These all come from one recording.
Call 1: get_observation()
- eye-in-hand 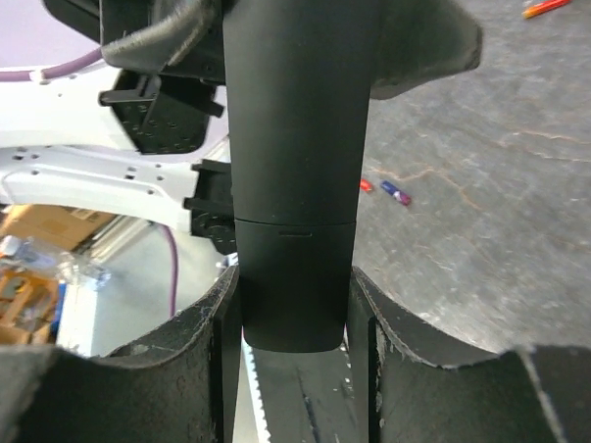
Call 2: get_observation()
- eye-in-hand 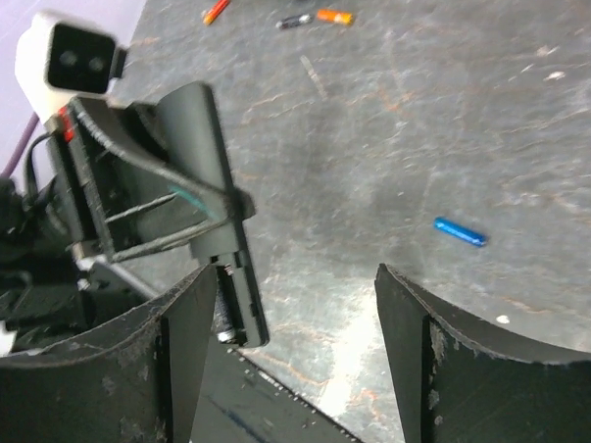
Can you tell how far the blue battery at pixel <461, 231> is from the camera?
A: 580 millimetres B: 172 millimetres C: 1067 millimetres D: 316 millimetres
D
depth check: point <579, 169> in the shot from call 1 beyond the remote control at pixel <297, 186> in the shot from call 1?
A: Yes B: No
A
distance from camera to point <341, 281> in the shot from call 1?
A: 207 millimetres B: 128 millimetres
B
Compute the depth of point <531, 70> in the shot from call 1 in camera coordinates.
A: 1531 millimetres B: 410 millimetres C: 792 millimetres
B
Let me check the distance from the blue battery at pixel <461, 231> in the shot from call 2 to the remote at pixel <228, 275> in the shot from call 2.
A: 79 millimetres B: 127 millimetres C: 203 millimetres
C
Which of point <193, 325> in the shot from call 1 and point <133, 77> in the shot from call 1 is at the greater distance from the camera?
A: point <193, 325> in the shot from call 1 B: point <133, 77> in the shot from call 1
B
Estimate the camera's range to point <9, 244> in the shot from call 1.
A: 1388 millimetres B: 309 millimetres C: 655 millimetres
C
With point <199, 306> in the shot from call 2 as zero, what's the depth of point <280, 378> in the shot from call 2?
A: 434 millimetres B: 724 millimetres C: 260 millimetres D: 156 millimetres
C
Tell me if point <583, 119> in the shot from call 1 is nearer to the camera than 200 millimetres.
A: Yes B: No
B
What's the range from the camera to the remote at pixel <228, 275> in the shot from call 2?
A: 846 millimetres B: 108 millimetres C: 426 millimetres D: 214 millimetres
D
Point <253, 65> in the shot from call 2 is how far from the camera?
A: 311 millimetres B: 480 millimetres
B
